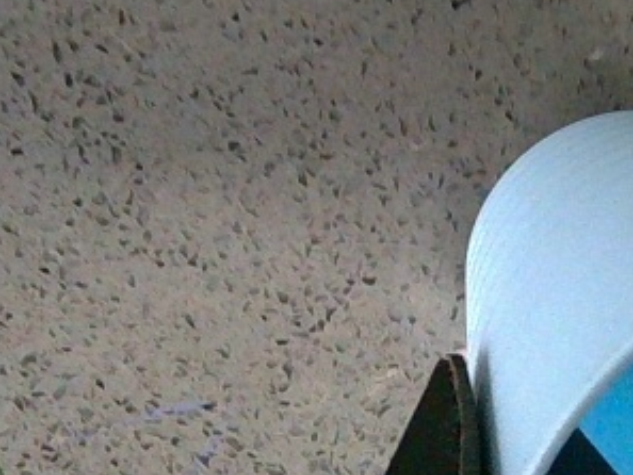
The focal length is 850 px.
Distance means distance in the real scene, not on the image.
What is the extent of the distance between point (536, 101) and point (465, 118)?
0.014m

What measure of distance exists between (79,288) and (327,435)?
0.057m

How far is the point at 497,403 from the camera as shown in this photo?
8.4cm

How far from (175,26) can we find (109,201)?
36mm

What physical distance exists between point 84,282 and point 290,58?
59mm

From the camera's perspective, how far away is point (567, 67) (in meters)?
0.163

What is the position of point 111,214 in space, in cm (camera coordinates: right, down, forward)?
(-3.9, -0.5, 16.9)

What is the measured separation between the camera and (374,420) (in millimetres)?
173

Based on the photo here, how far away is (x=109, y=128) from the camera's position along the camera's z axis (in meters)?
0.167

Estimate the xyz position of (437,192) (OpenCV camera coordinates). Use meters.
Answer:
(0.024, -0.009, 0.166)

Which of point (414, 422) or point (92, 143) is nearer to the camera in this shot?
point (414, 422)

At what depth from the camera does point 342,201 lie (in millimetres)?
168

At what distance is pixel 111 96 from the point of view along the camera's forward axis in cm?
16.7

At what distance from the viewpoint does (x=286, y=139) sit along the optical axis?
0.546 ft

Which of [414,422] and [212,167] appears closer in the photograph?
[414,422]

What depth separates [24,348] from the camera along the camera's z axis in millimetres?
173

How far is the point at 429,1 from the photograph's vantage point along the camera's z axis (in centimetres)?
16.2

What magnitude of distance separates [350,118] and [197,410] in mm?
65

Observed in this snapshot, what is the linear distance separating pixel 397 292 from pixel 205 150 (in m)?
0.047

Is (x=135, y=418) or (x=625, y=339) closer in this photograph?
(x=625, y=339)

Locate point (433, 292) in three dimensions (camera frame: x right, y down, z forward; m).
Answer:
(0.024, 0.011, 0.169)
